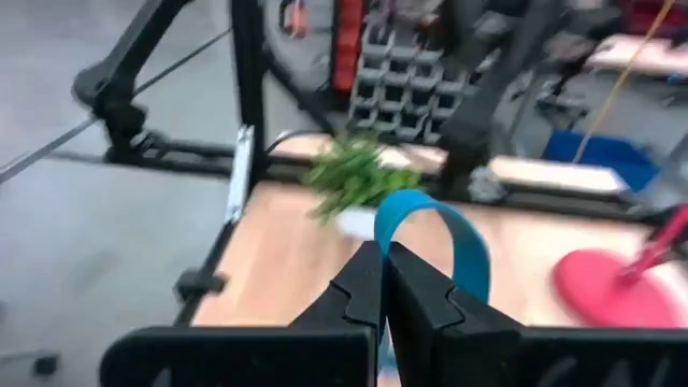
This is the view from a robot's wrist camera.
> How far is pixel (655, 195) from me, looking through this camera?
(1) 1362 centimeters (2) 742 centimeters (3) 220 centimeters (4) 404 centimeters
(3)
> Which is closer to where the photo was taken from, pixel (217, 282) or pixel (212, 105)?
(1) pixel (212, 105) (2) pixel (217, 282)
(2)
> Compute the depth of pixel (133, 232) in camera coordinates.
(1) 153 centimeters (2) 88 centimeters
(1)
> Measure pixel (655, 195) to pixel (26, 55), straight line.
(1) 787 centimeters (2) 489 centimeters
(2)
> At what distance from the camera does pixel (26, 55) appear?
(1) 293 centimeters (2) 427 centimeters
(1)
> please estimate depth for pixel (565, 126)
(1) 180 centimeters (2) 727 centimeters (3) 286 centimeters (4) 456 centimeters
(3)
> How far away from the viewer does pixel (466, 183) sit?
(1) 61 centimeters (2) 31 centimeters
(1)
